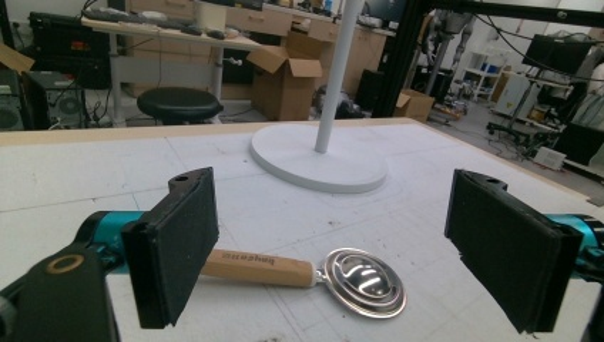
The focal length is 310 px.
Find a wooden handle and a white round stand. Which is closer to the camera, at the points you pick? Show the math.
Wooden handle: at (234, 265), depth ≈ 23.0 cm
White round stand: at (346, 170), depth ≈ 43.3 cm
Compare the depths: 23.0 < 43.3
Closer to the camera: wooden handle
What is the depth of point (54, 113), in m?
1.433
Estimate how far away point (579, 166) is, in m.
2.988
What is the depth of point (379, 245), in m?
0.313
